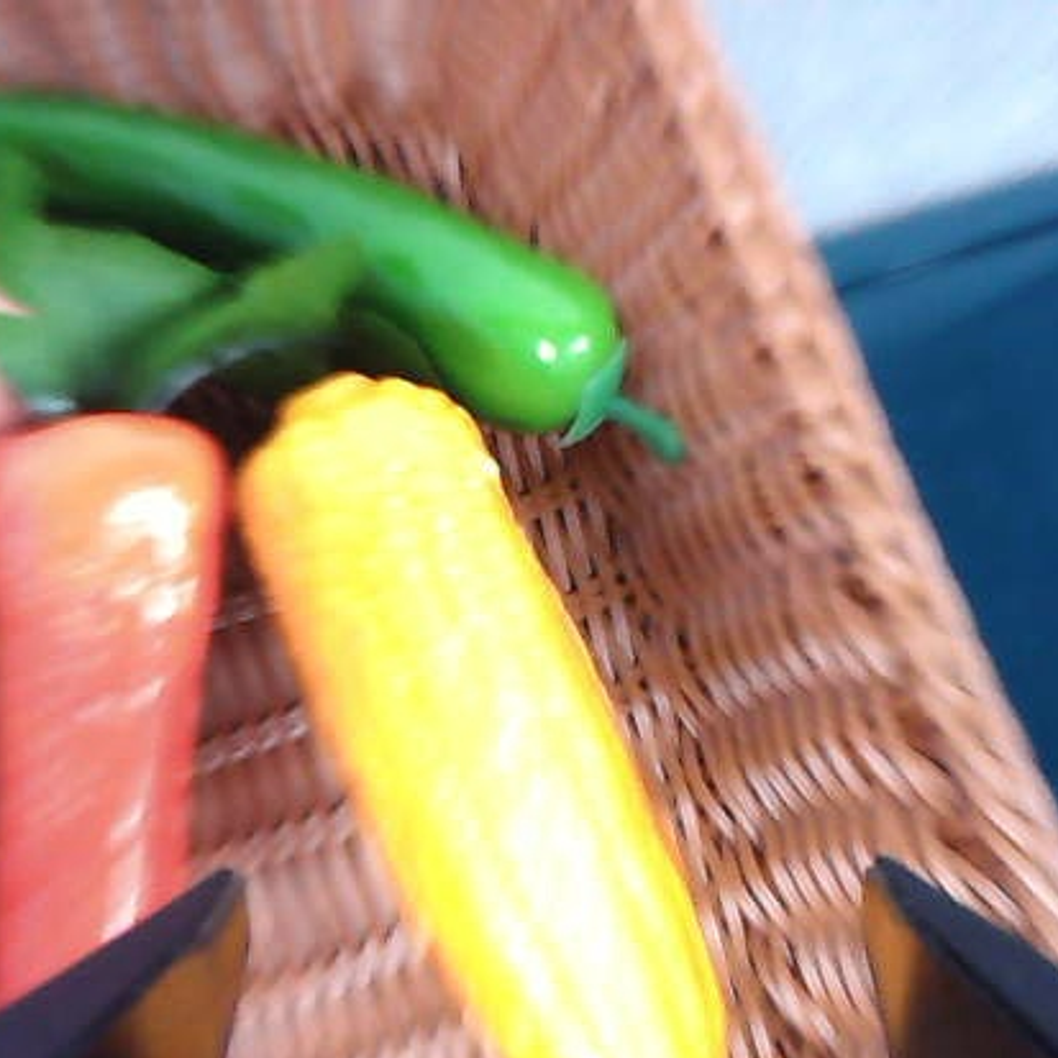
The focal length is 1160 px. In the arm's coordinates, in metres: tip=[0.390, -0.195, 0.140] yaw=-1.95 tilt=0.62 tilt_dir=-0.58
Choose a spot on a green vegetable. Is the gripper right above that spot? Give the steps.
Green vegetable: pixel (339, 270)
Going straight down, the gripper lands at: (516, 902)
Error right in the image ~ -0.031 m
Error up in the image ~ 0.110 m
Image right, in the arm's axes = (cos(yaw), sin(yaw)) = (cos(-1.95), sin(-1.95)) = (-0.370, -0.929)
Image up, in the arm's axes = (-sin(yaw), cos(yaw)) = (0.929, -0.370)
Move = error right * image right + error up * image up = -0.031 * (-0.370, -0.929) + 0.110 * (0.929, -0.370) = (0.114, -0.012) m
Goal = tip + move = (0.390, -0.195) + (0.114, -0.012) = (0.504, -0.207) m
Distance to move = sqrt(0.114**2 + (-0.012)**2) = 0.115 m
Lined up (within 0.02 m)? 0.115 >= 0.02, so no
